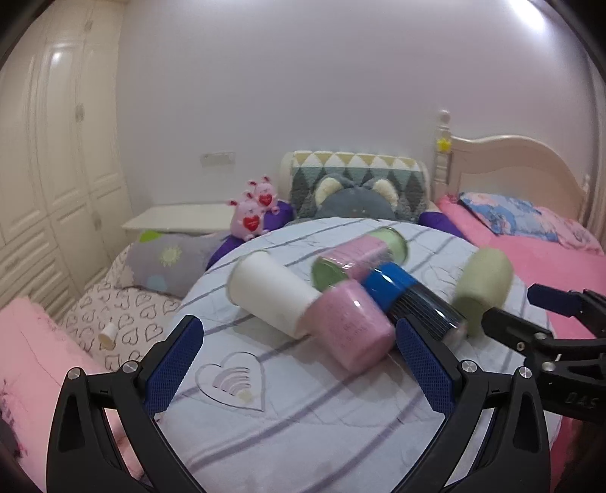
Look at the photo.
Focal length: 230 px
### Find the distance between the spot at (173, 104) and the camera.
45.2 inches

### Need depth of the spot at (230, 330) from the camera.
9.2 inches

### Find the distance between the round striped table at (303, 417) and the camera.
5.9 inches

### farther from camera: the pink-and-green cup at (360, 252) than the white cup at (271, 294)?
yes

